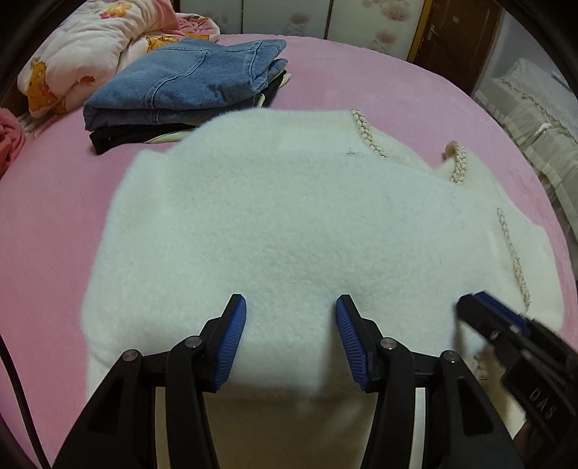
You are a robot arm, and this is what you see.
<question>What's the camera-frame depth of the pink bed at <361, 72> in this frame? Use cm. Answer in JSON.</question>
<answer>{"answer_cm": 42.4}</answer>
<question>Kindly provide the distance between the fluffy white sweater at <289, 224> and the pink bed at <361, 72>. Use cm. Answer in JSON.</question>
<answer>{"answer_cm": 54.9}</answer>
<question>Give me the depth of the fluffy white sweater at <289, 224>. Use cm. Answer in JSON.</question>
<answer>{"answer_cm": 13.9}</answer>
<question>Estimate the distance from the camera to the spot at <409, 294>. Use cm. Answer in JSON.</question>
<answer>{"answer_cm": 12.4}</answer>
